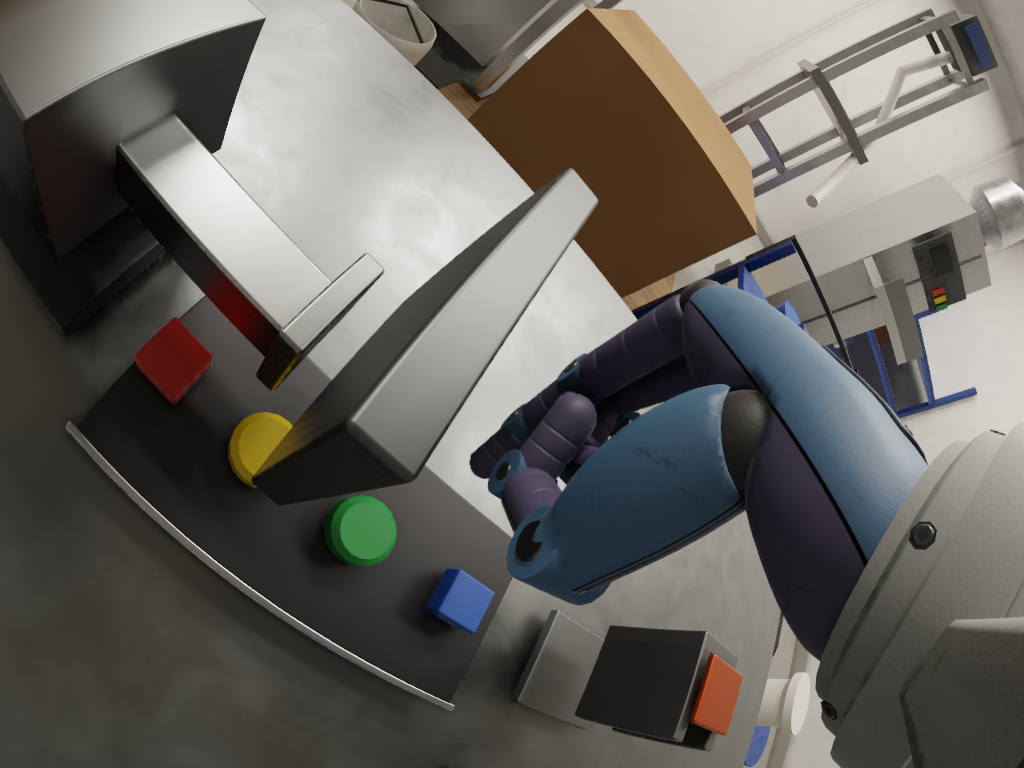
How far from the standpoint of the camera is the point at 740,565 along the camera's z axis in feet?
2.014

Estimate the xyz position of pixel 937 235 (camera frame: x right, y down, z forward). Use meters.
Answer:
(2.401, -0.838, 1.700)

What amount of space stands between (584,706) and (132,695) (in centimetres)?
29.4

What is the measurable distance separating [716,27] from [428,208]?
540.7 cm

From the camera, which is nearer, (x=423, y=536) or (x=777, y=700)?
(x=423, y=536)

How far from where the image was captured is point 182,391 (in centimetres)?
19.2

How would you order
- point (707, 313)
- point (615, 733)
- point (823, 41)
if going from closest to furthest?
point (707, 313) → point (615, 733) → point (823, 41)

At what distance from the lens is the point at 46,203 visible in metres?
0.108

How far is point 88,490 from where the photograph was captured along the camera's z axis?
0.174 meters

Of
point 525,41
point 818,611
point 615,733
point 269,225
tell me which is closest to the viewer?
point 818,611

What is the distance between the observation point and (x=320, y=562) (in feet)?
0.760

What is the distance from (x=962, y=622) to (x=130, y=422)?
11.39 inches

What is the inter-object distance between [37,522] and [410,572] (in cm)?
23.4

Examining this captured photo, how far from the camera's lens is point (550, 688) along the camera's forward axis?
31.3cm

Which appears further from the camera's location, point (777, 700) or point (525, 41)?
point (777, 700)

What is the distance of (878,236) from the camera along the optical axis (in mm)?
2049

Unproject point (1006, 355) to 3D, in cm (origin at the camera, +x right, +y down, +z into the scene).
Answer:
(511.6, -29.5, 274.7)

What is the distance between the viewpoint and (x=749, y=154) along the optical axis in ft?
14.697

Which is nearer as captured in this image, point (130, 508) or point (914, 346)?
point (130, 508)

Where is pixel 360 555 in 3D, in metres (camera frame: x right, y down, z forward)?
(-0.082, 0.093, 0.228)

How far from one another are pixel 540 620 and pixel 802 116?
5759 mm

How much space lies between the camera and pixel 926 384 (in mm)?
3153

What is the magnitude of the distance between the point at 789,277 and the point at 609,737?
114.26 inches
